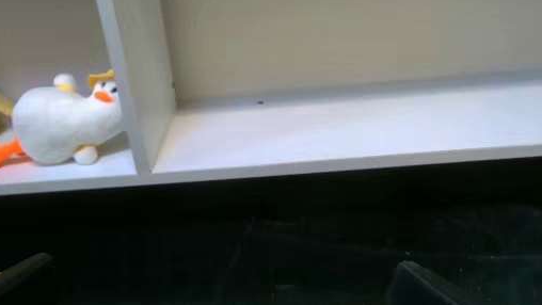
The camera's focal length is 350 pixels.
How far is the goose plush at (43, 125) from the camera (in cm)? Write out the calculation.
Real size ≈ 7.6 cm
Opposite edges: (41, 87), (47, 165)
Apparent size = sqrt((47 - 41)^2 + (165 - 87)^2) = 78 px
Distance from the camera = focal length * real size / apparent size = 350 * 7.6 / 78 = 34.1 cm
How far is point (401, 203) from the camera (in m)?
0.375
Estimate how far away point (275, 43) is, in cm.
45.0
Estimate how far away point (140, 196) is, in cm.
43.4
